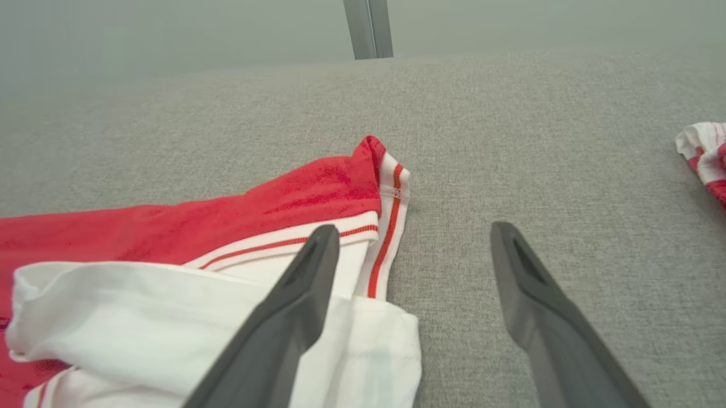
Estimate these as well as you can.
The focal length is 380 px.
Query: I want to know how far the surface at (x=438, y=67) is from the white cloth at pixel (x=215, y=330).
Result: Approximately 11.5 inches.
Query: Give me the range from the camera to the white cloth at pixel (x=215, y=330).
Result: Approximately 5.7 inches.
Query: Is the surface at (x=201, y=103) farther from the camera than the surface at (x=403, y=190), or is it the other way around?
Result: The surface at (x=201, y=103).
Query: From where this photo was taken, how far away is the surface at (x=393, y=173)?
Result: Approximately 7.4 inches.
